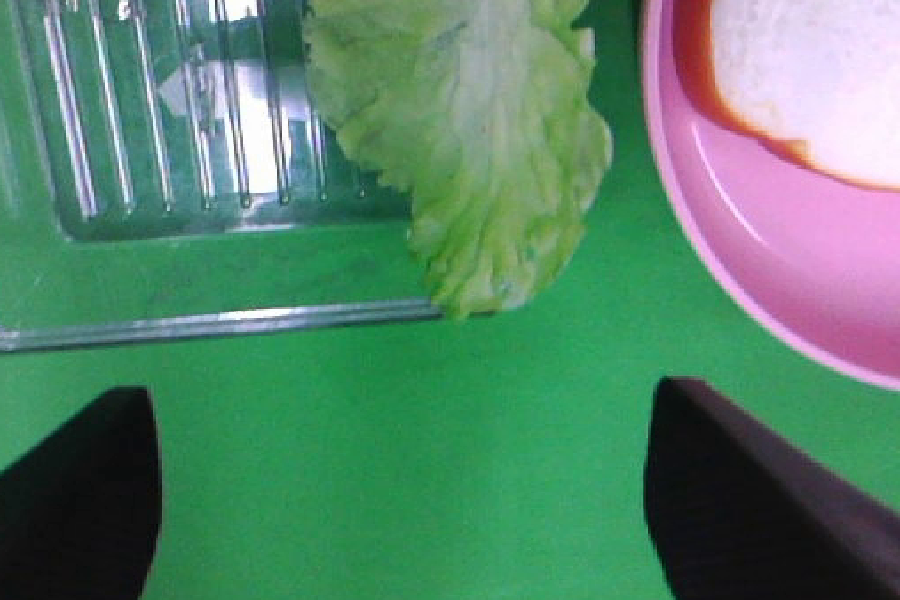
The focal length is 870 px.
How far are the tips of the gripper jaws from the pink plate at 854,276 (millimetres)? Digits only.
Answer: 188
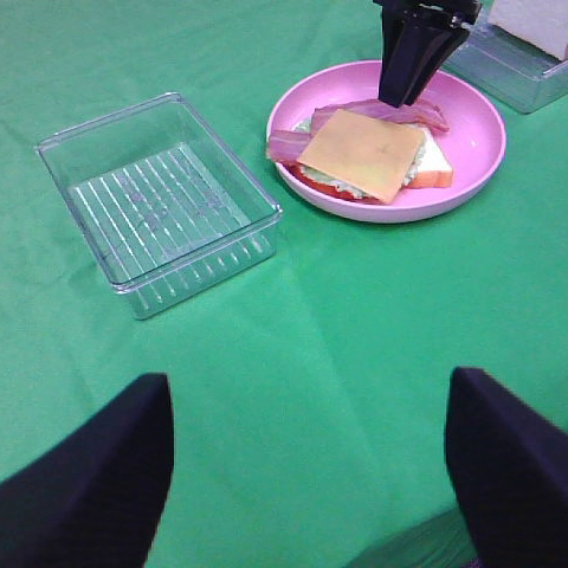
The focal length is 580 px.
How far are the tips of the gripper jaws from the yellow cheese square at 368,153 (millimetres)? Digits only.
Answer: 399
